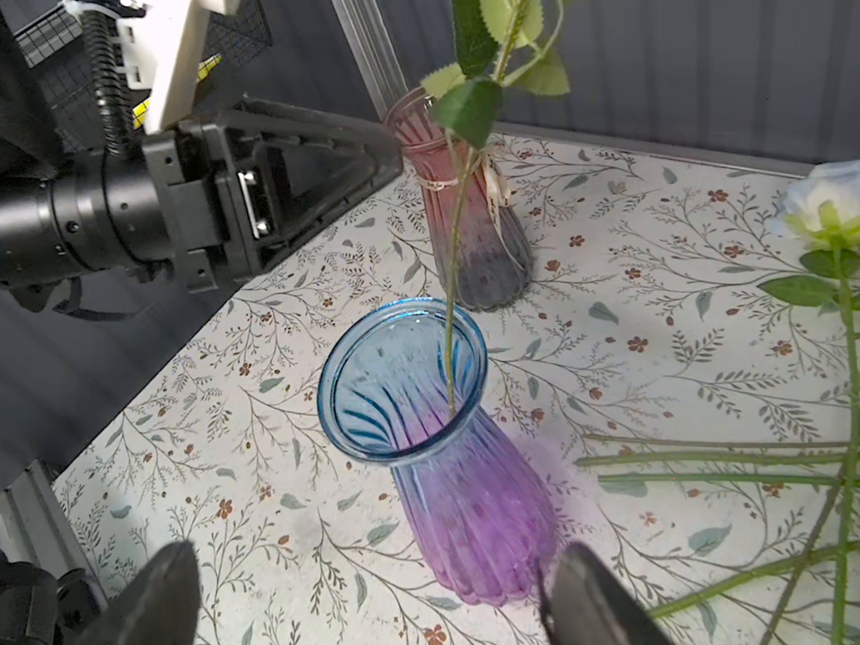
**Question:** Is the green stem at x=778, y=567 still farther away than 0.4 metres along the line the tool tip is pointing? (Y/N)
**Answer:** N

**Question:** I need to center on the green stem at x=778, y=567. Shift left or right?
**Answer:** I'm going with right.

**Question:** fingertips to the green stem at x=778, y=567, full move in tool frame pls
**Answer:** You'd move 0.258 metres to the right, 0.236 metres down and 0.167 metres forward.

